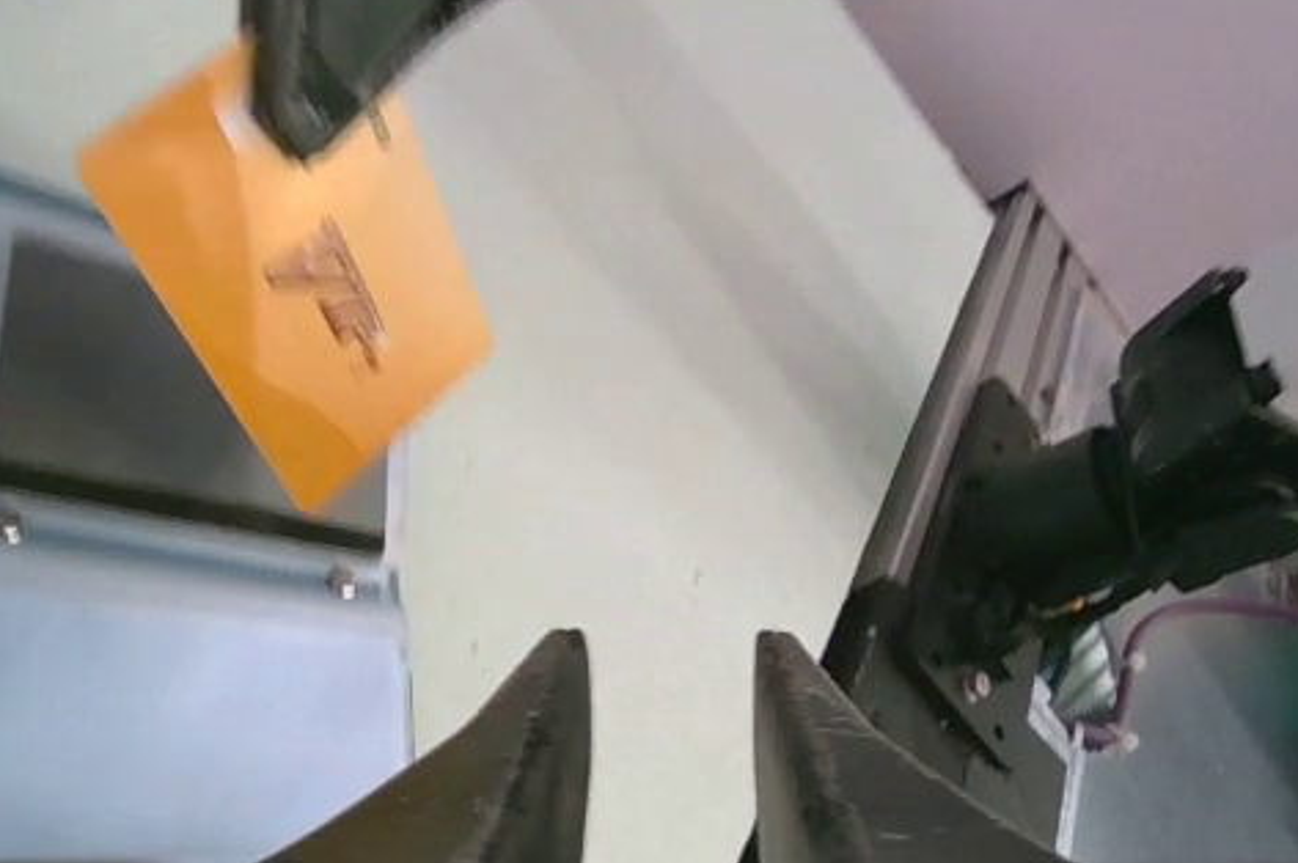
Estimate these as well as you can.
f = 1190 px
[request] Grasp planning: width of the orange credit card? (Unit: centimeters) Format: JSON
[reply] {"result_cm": 5}
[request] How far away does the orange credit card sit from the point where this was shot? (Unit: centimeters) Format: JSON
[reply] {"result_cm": 20}
